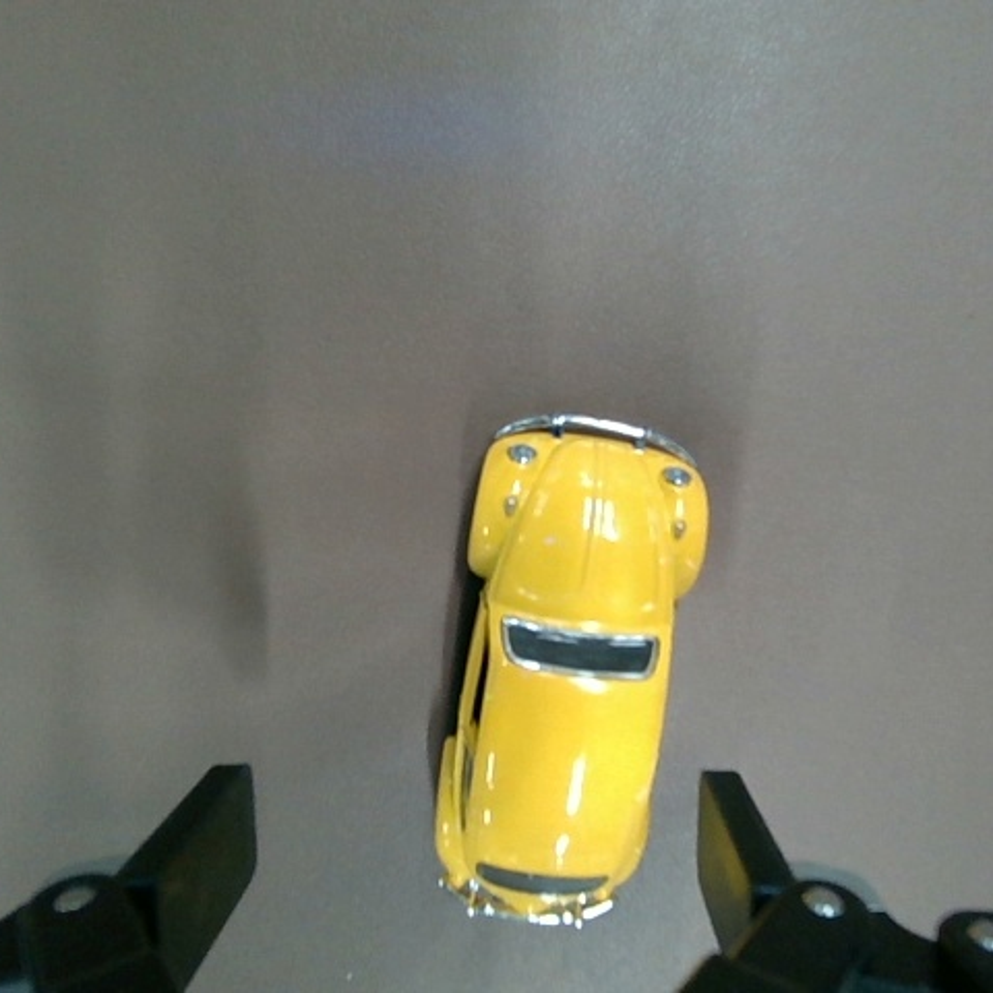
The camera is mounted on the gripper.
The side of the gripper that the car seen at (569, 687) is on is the right.
